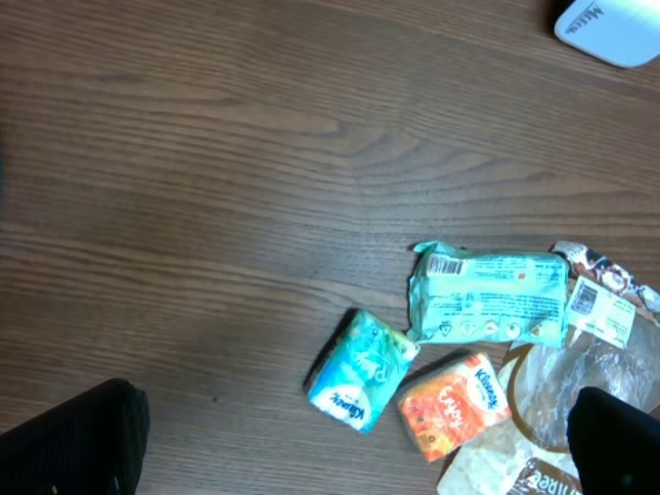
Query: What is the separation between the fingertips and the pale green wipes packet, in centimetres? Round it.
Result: Straight-line range from the fingertips to the pale green wipes packet: 26 centimeters.
